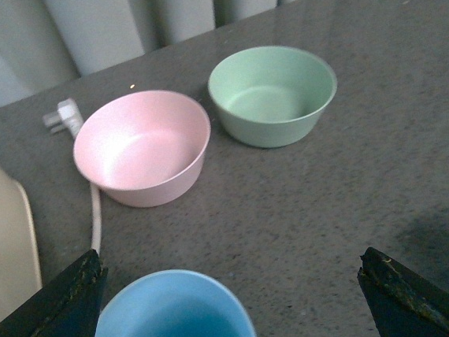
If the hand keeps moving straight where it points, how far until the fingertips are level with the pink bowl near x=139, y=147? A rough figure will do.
22cm
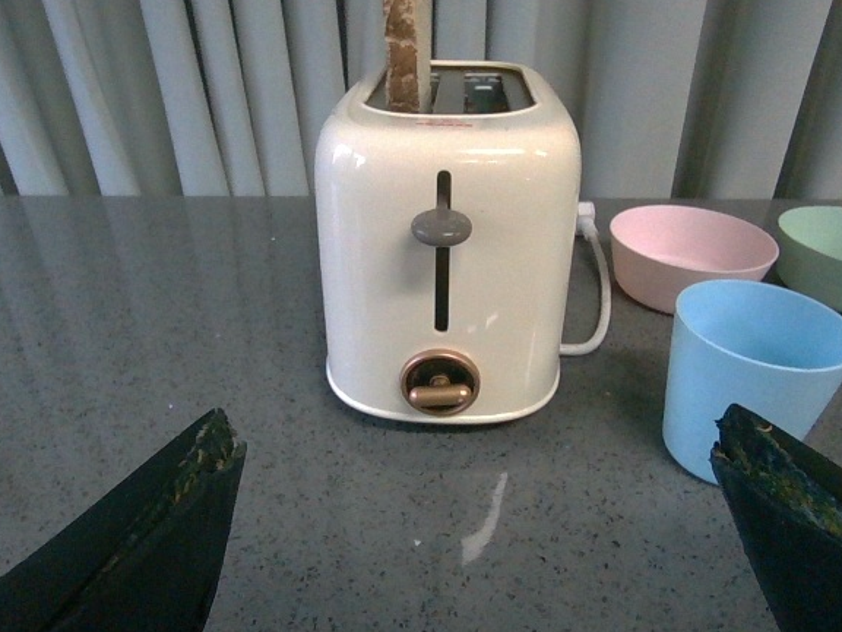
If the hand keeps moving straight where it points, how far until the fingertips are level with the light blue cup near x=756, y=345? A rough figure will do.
17cm
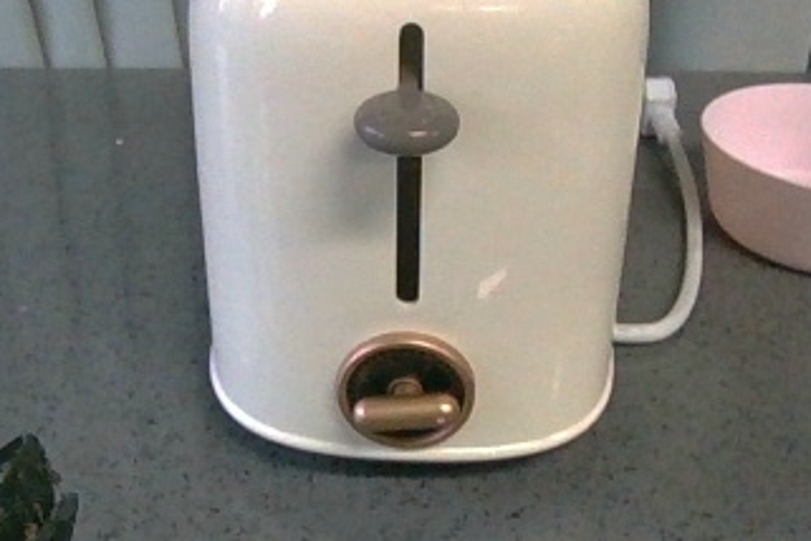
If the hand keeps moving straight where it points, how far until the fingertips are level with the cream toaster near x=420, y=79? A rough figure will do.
15cm
